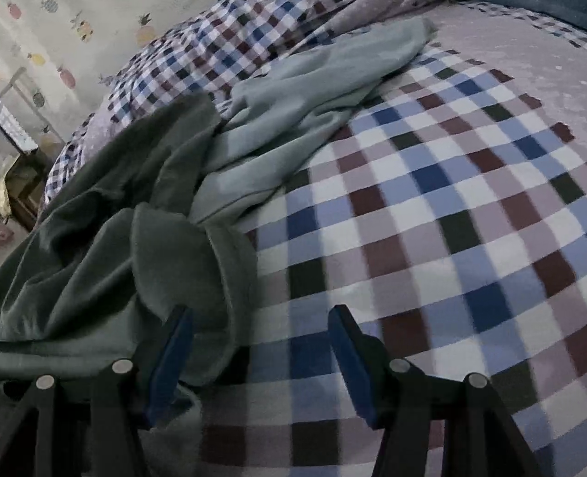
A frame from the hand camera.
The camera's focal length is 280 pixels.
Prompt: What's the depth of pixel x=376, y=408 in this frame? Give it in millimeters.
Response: 63

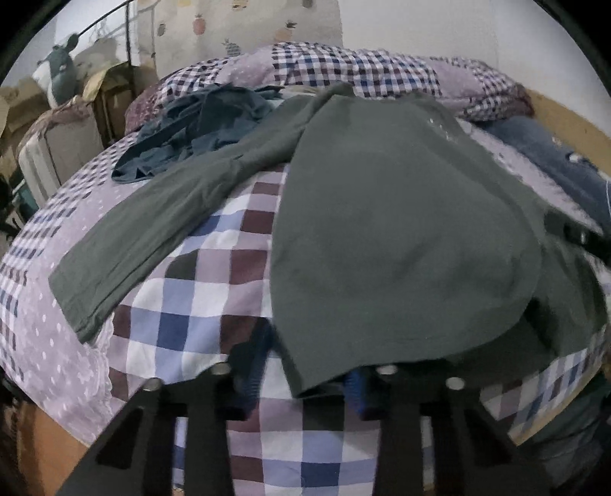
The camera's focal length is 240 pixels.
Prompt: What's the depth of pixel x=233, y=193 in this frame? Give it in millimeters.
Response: 208

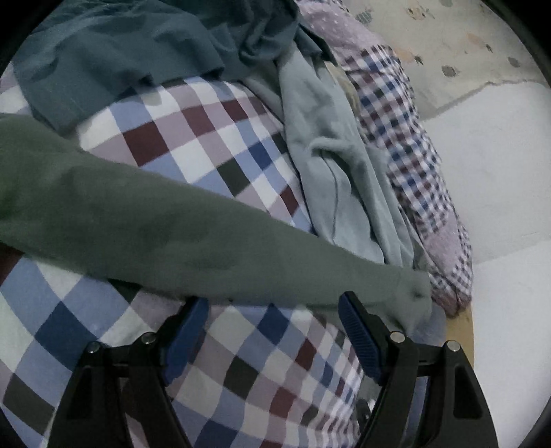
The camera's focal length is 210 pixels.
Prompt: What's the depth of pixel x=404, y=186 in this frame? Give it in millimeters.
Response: 552

